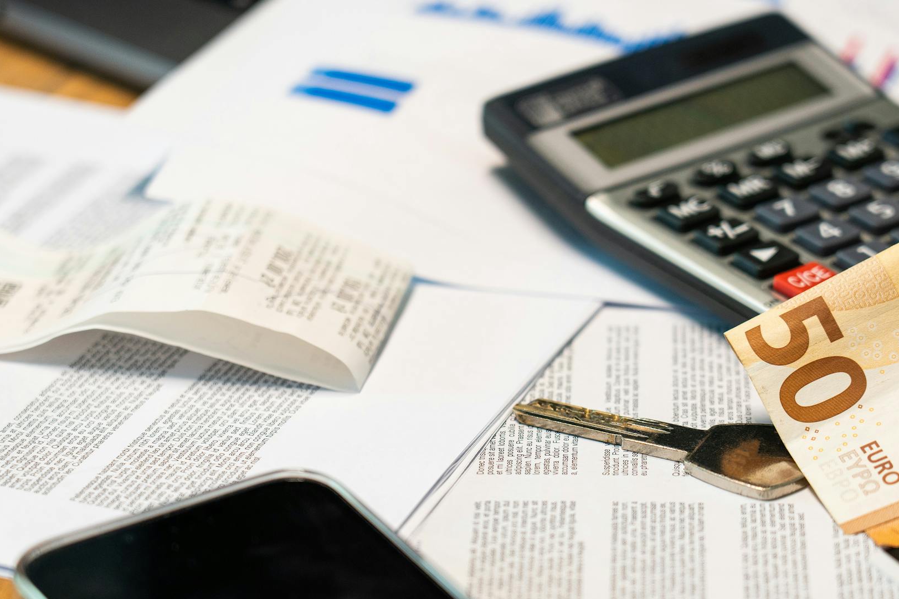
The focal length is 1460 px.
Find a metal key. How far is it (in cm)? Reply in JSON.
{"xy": [685, 445], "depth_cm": 26.7}
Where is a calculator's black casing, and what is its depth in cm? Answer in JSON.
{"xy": [645, 82], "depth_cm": 34.2}
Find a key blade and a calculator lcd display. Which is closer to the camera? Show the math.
Key blade: pixel (611, 428), depth ~ 27.1 cm
Calculator lcd display: pixel (700, 115), depth ~ 33.4 cm
Comparison: 27.1 < 33.4
Answer: key blade
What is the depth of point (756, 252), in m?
0.288
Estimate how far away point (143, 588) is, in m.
0.234
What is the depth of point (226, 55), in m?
0.398
